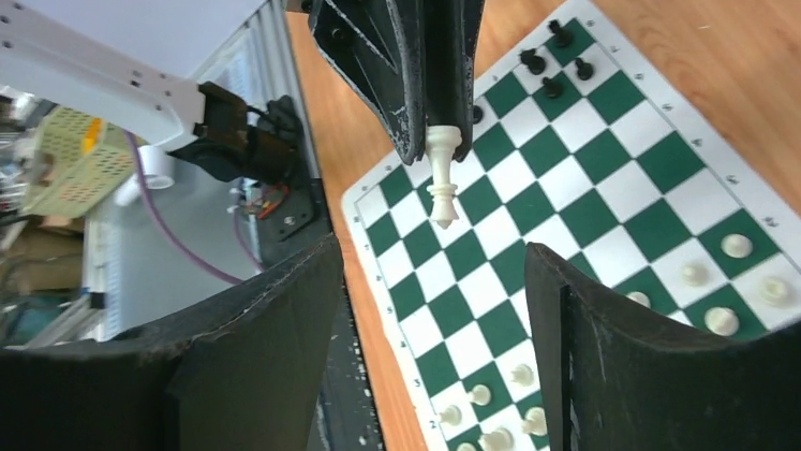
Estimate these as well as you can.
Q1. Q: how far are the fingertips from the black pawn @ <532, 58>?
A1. Roughly 0.313 m.

